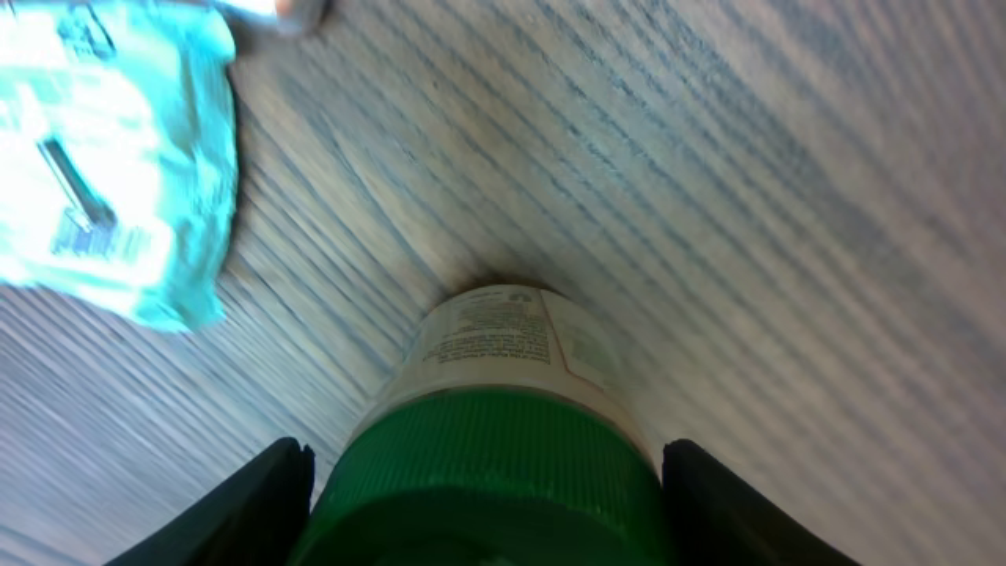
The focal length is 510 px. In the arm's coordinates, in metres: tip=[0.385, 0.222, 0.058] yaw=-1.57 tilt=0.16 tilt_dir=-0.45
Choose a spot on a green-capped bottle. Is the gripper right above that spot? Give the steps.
Green-capped bottle: pixel (489, 354)
Where the gripper would land: (485, 335)
Offset right in the image: about -0.001 m
Offset up in the image: about 0.020 m (as if seen from straight overhead; perspective puts the point's pixel below the landing spot)
Image right, in the arm's axes = (cos(yaw), sin(yaw)) = (cos(-1.57), sin(-1.57)) = (0.001, -1.000)
Image up, in the arm's axes = (-sin(yaw), cos(yaw)) = (1.000, 0.001)
Move = offset right * image right + offset up * image up = -0.001 * (0.001, -1.000) + 0.020 * (1.000, 0.001) = (0.020, 0.001) m
Goal = tip + move = (0.385, 0.222) + (0.020, 0.001) = (0.405, 0.223) m
Distance to move = sqrt(0.020^2 + 0.001^2) = 0.02002 m
Lined up (within 0.02 m)? 0.02002 >= 0.02, so no
